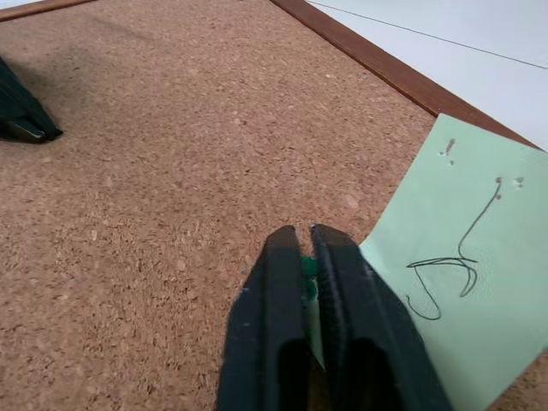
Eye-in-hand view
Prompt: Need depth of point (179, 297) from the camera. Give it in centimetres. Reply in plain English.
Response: Roughly 10.3 cm from the viewpoint.

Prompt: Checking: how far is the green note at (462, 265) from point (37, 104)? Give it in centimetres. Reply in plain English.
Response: 17.7 cm

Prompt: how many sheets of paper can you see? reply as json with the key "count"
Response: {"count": 1}

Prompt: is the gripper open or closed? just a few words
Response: closed, or nearly so

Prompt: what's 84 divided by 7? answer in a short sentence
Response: 84 divided by 7 is 12.

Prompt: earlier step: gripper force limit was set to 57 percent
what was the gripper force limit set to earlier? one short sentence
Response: it was set to 57 percent.

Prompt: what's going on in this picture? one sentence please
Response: a dark gripper is over a wood-framed cork board, next to a pale green note with a dark handwritten scribble on it, and there's a dark object at the left edge.

